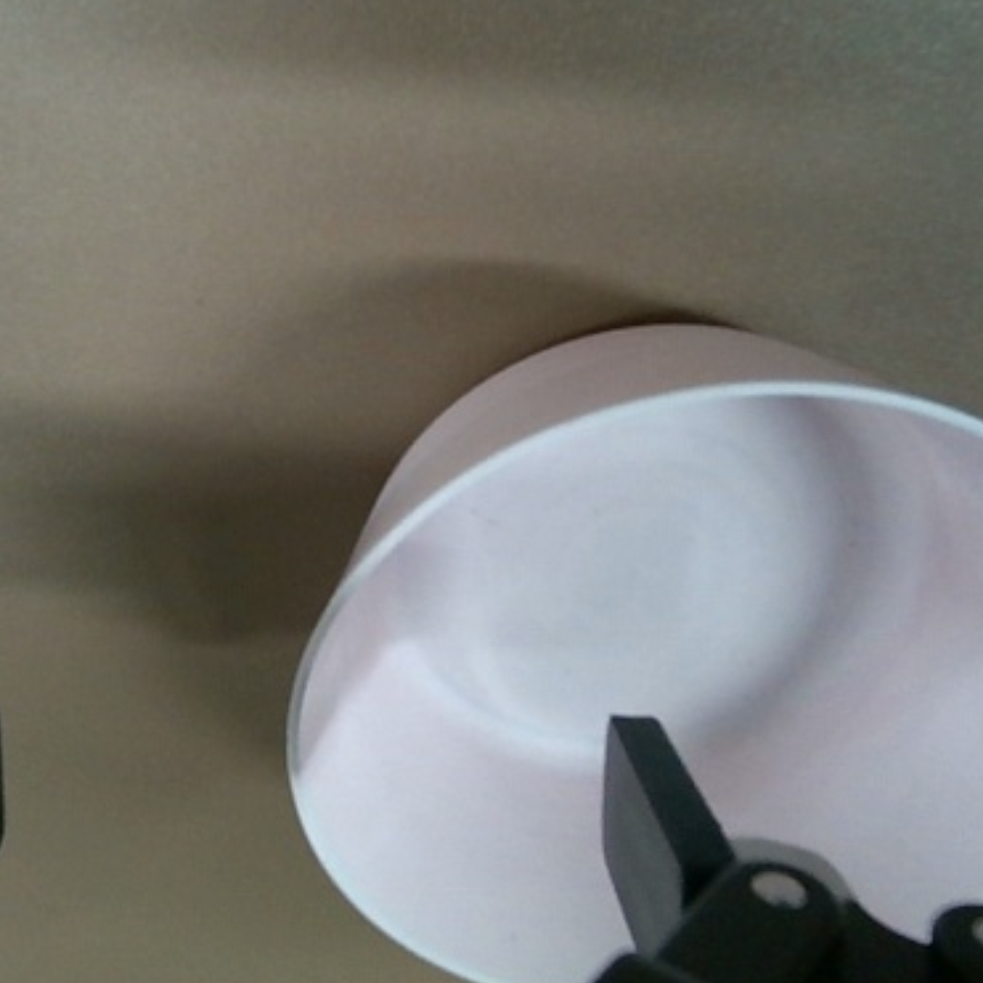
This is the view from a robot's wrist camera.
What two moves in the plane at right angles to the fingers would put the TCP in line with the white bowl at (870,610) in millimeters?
101 mm right, 19 mm up

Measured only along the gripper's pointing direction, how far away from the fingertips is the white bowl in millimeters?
23 mm

